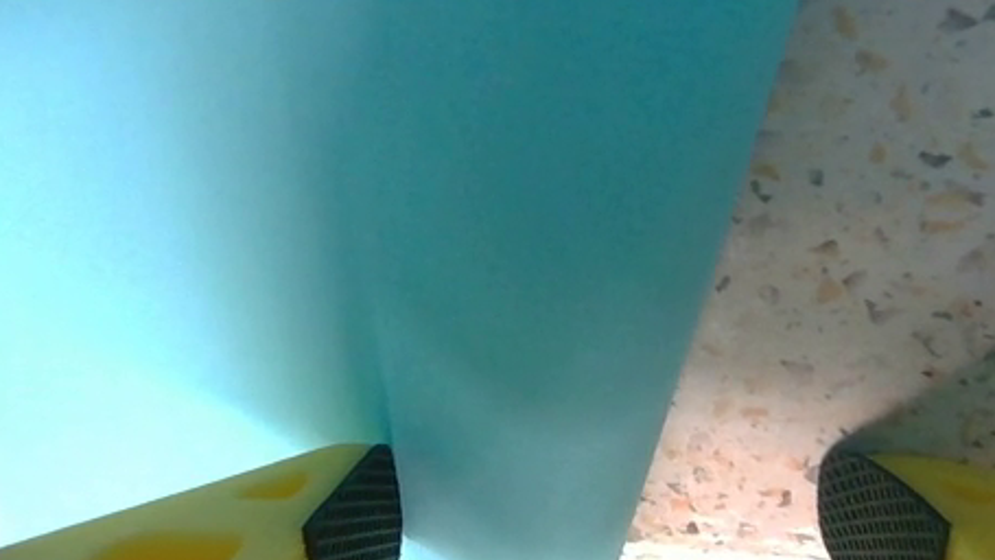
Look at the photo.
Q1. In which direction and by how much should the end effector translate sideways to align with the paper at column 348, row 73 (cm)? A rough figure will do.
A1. left 3 centimeters

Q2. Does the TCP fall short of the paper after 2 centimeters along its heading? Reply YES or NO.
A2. NO

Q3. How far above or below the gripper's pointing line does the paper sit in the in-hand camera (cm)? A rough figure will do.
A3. up 4 centimeters

